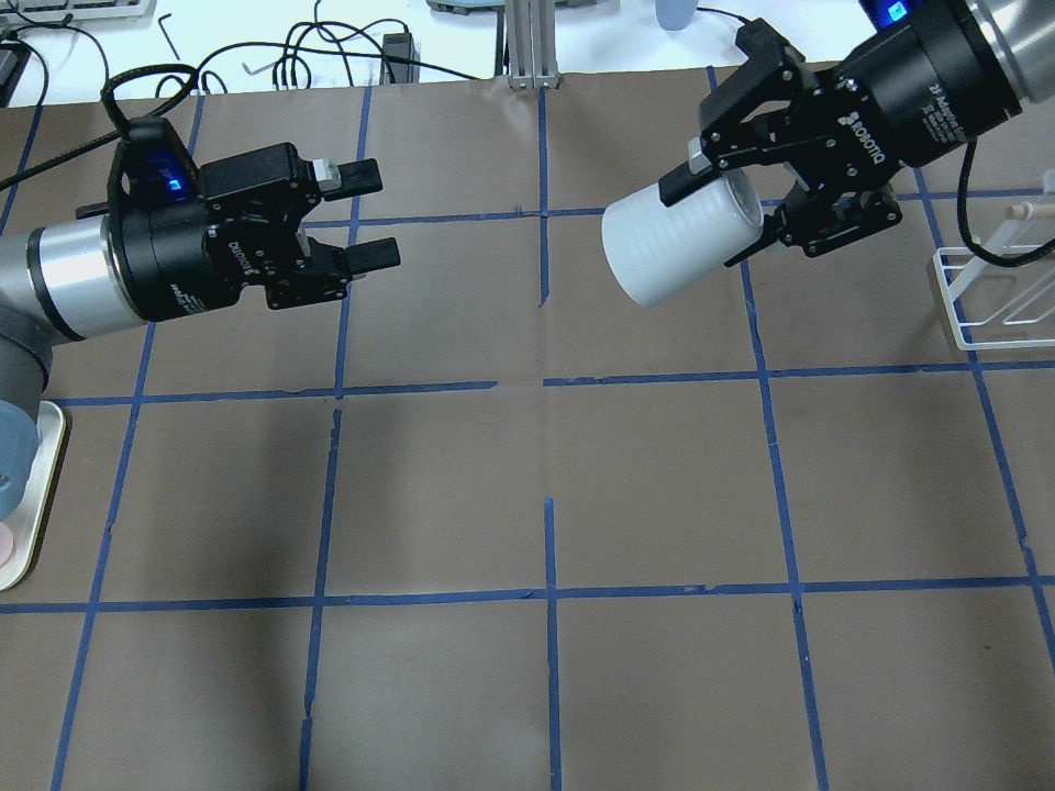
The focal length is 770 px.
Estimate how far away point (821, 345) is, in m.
0.882
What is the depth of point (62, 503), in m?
0.859
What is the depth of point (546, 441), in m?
0.857
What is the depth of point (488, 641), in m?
0.770
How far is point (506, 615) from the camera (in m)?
0.775
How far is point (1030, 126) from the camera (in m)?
0.991
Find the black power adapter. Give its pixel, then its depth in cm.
(401, 45), 121.7 cm
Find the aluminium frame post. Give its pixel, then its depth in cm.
(531, 24), 96.8 cm
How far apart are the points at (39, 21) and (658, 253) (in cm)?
134.2
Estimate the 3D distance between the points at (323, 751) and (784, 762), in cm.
43.4
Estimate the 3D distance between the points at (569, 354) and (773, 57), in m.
0.521
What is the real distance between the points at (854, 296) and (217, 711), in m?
0.827
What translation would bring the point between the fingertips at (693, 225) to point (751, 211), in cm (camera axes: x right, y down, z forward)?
3.3, -0.6, -1.3
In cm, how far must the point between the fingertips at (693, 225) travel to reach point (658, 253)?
3.9
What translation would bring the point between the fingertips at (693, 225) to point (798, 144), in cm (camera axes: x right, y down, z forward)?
4.2, -2.9, -7.2
